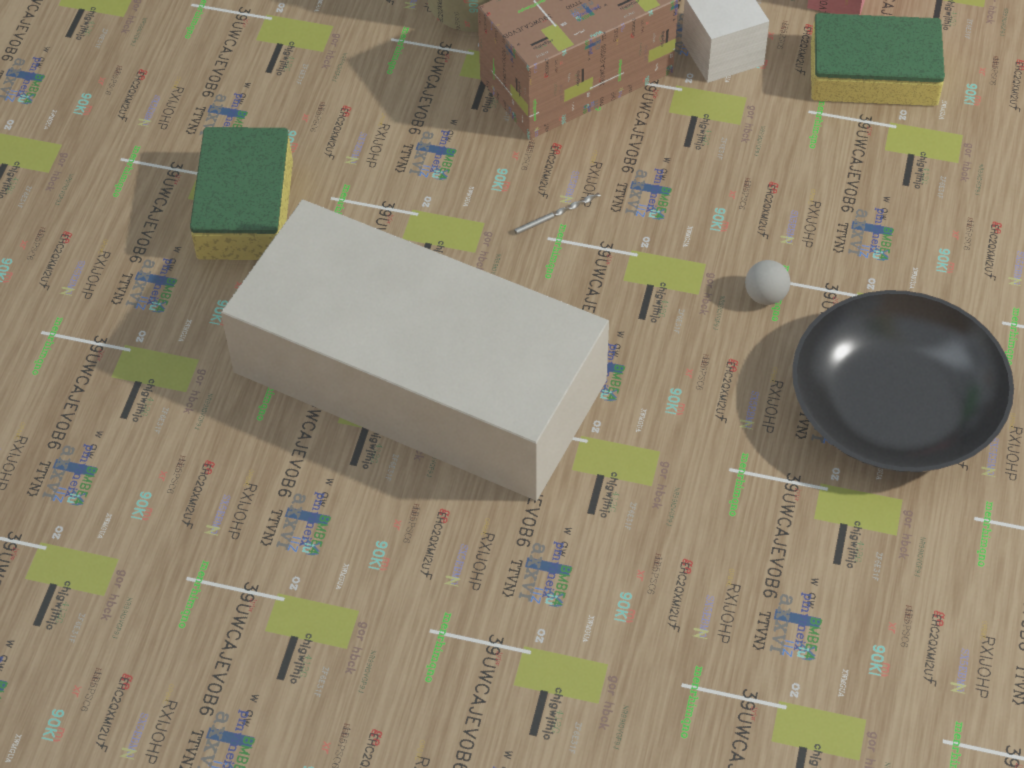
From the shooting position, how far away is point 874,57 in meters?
1.489

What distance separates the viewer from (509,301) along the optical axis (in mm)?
1325

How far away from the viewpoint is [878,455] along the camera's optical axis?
1.327 meters

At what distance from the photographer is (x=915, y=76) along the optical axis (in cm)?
147.9

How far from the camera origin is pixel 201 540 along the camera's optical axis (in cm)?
130.8

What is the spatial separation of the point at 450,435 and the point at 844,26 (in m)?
0.447

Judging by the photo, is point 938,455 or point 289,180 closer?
point 938,455

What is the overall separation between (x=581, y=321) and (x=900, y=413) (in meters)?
0.217

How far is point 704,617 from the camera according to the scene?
127.3 cm

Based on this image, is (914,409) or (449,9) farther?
(449,9)

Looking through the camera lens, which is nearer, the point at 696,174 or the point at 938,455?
the point at 938,455

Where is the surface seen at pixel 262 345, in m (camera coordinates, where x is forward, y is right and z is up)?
(1.332, -0.158, 0.024)

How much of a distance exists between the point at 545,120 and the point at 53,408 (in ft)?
1.306

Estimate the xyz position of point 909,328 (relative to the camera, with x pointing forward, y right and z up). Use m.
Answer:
(1.379, 0.261, 0.036)

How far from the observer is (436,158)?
1.482 m

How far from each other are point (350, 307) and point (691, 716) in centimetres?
33.2

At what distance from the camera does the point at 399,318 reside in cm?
131.9

